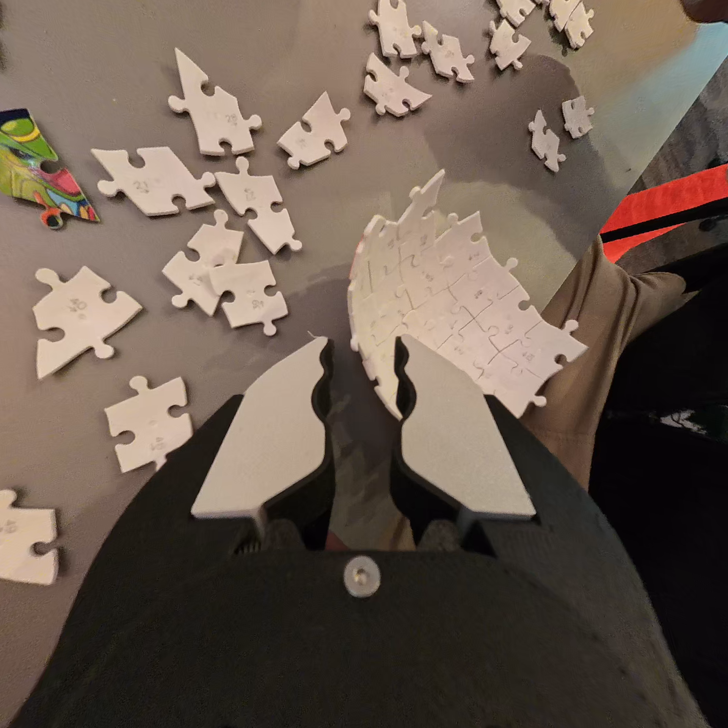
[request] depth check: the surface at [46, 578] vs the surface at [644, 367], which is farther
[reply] the surface at [644, 367]
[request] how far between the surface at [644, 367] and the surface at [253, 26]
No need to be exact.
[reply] ~34 cm
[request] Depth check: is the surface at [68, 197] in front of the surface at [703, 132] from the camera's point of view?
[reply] yes
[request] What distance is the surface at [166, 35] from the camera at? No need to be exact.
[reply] ~13 cm
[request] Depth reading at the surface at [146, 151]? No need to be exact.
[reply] ~13 cm
